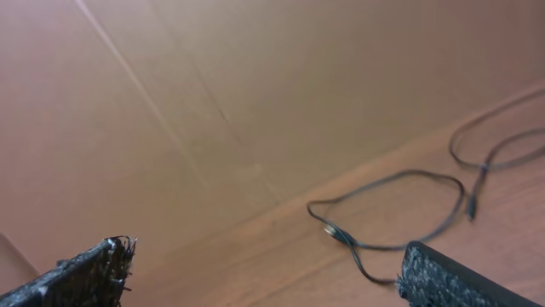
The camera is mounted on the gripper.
**Question:** What depth would a depth sensor at the camera report for the spot at (486, 267)?
**Answer:** Maybe 282 millimeters.

**Question:** What depth would a depth sensor at the camera report for the spot at (117, 262)?
**Answer:** Maybe 88 millimeters.

**Question:** What depth would a depth sensor at the camera report for the spot at (295, 185)?
**Answer:** Maybe 669 millimeters.

**Question:** What depth would a depth sensor at the camera report for the spot at (314, 283)?
**Answer:** Maybe 393 millimeters.

**Question:** What depth would a depth sensor at the camera report for the spot at (488, 116)?
**Answer:** Maybe 509 millimeters.

**Question:** What depth would a depth sensor at the camera report for the spot at (315, 200)?
**Answer:** Maybe 599 millimeters.

